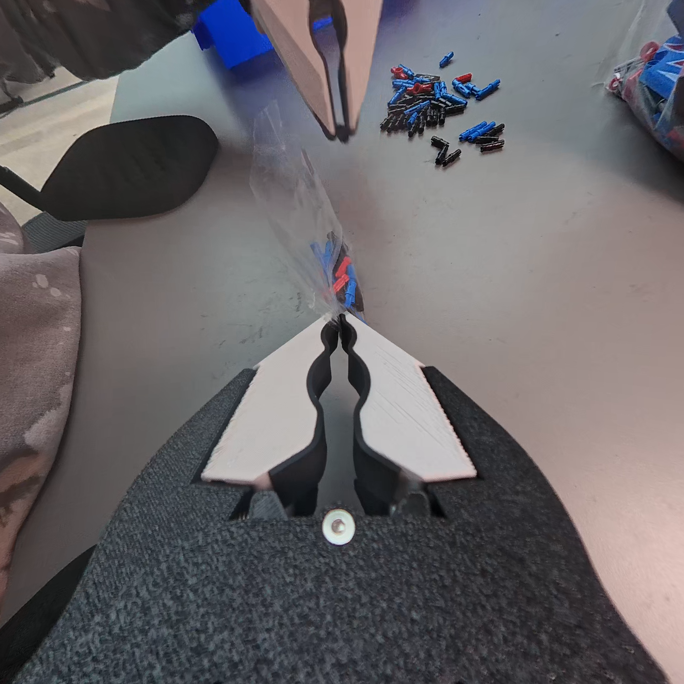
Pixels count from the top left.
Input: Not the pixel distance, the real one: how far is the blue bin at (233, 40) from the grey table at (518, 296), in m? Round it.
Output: 0.43 m
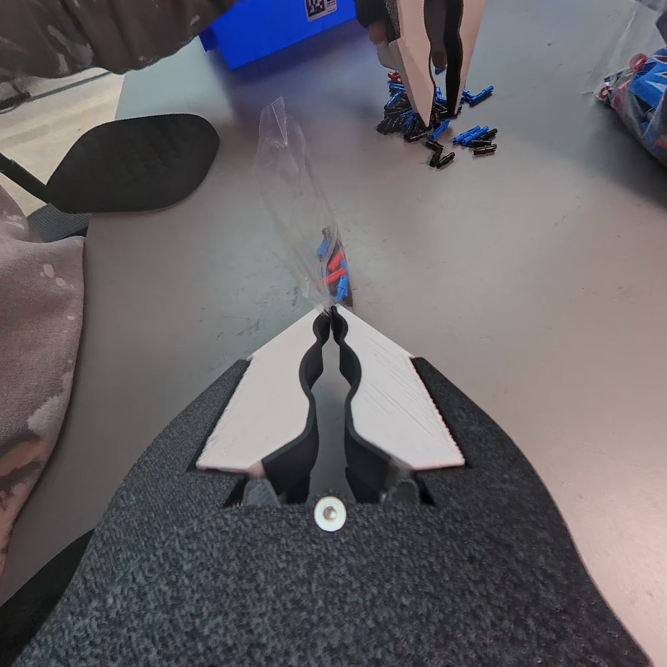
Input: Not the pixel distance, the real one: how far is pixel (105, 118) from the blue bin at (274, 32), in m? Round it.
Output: 2.44 m
